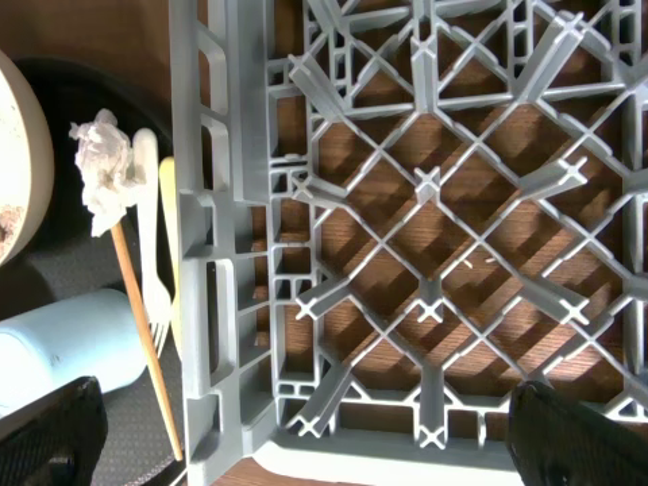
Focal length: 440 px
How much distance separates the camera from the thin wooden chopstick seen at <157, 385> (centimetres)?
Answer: The thin wooden chopstick seen at <157, 385> appears at a camera distance of 29.9 cm.
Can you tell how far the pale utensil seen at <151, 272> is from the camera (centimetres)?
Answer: The scene depth at the pale utensil seen at <151, 272> is 29.8 cm.
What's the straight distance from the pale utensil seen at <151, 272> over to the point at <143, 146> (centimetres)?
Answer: The estimated distance from the point at <143, 146> to the pale utensil seen at <151, 272> is 8.6 cm.
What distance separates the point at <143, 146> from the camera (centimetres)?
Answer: From the viewpoint of this photo, the point at <143, 146> is 29.1 cm away.
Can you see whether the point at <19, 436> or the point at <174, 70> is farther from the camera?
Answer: Checking the point at <19, 436> against the point at <174, 70>, the farther from the camera turns out to be the point at <174, 70>.
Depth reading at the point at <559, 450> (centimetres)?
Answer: The camera is separated from the point at <559, 450> by 7.9 cm.
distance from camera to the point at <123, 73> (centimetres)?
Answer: From the viewpoint of this photo, the point at <123, 73> is 31.7 cm away.
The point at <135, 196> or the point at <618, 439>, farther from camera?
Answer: Between the point at <135, 196> and the point at <618, 439>, the greater distance from the camera belongs to the point at <135, 196>.
